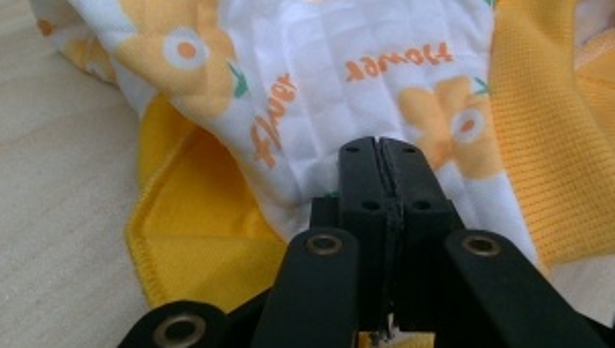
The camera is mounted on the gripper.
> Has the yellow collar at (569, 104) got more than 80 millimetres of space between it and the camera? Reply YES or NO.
YES
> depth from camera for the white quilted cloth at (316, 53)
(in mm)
102
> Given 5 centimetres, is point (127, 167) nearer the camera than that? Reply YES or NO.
NO
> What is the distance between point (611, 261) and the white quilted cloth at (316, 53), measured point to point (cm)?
10.8
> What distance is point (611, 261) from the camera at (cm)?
12.8
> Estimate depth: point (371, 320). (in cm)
8.1
